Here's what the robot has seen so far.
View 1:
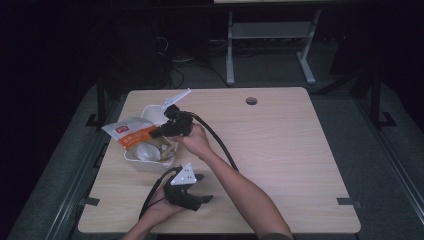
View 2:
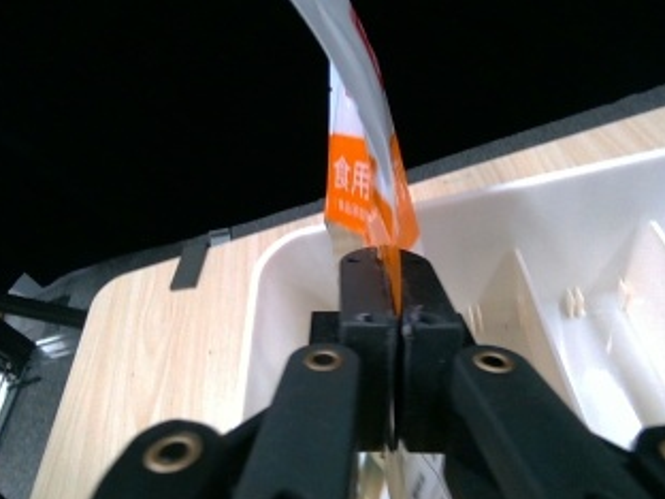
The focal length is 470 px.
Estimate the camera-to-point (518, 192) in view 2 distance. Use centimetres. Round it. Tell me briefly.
It's 19 centimeters away.
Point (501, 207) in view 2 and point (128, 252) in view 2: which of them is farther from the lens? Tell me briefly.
point (128, 252) in view 2
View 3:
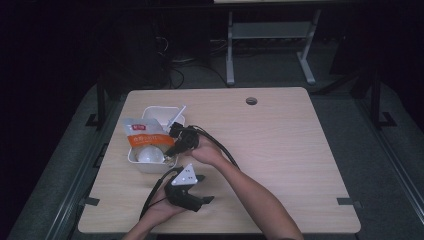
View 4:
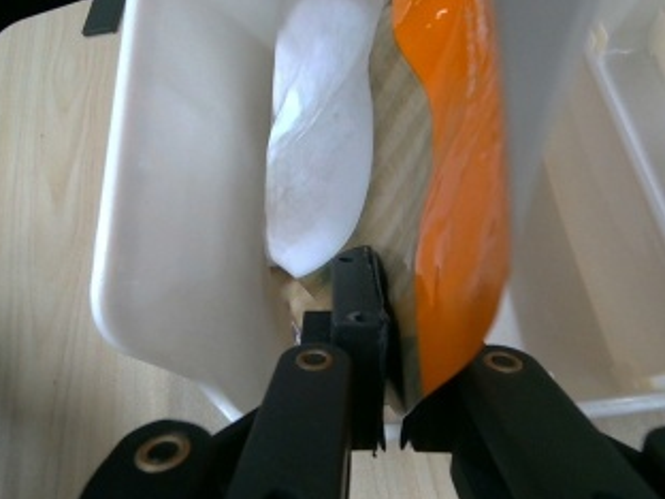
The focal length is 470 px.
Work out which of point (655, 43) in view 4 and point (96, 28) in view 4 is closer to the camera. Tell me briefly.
Point (655, 43) in view 4.
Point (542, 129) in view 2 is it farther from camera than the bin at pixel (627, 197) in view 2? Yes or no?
Yes
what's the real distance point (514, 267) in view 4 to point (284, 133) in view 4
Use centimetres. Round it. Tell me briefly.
Roughly 9 centimeters.
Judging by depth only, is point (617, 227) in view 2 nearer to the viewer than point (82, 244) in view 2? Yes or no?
Yes
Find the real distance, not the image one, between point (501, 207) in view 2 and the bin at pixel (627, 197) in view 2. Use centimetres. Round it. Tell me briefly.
Somewhere around 5 centimeters.
